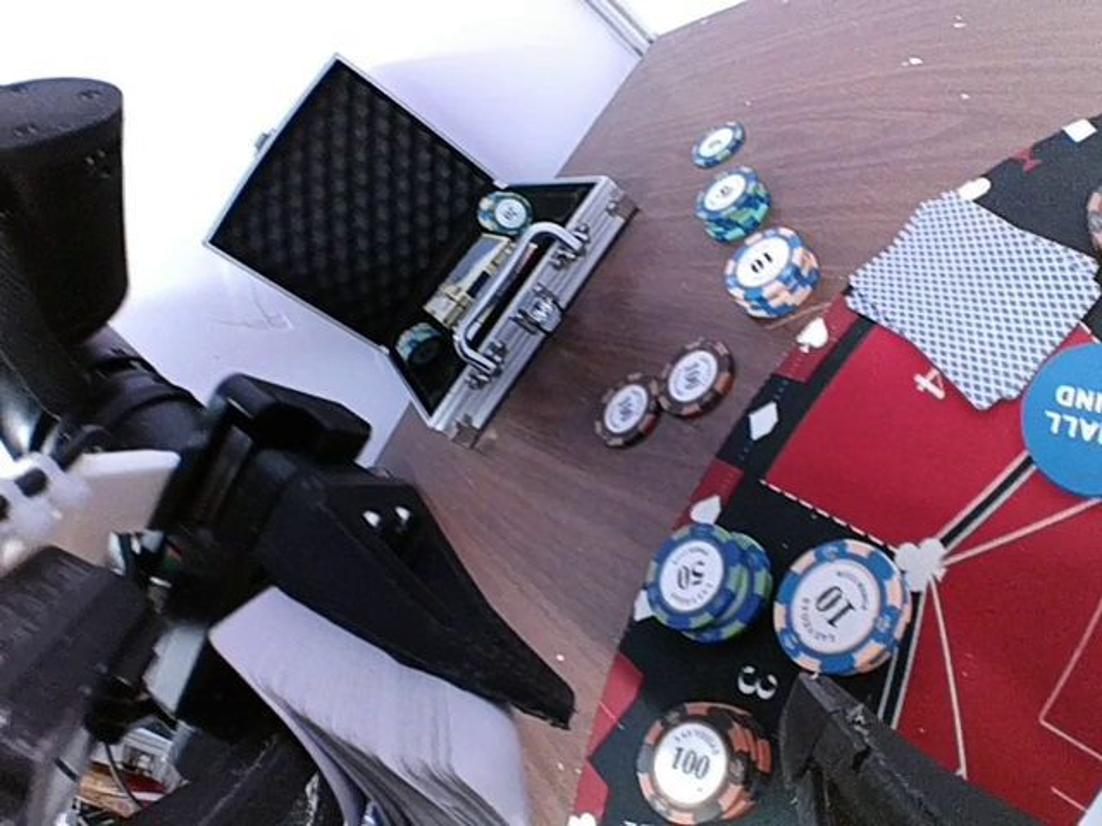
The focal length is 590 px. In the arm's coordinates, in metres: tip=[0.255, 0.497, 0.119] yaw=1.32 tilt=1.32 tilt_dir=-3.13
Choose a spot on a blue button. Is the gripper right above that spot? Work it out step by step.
Blue button: pixel (1061, 408)
Going straight down, the gripper lands at: (812, 758)
Offset right in the image ~ 0.110 m
Offset up in the image ~ 0.062 m
Image right, in the arm's axes = (cos(yaw), sin(yaw)) = (cos(1.32), sin(1.32)) = (0.248, 0.969)
Image up, in the arm's axes = (-sin(yaw), cos(yaw)) = (-0.969, 0.248)
Move = offset right * image right + offset up * image up = 0.110 * (0.248, 0.969) + 0.062 * (-0.969, 0.248) = (-0.033, 0.122) m
Target = tip + move = (0.255, 0.497) + (-0.033, 0.122) = (0.222, 0.619) m
Distance to move = sqrt((-0.033)**2 + 0.122**2) = 0.126 m
Lined up (within 0.02 m)? 0.126 >= 0.02, so no
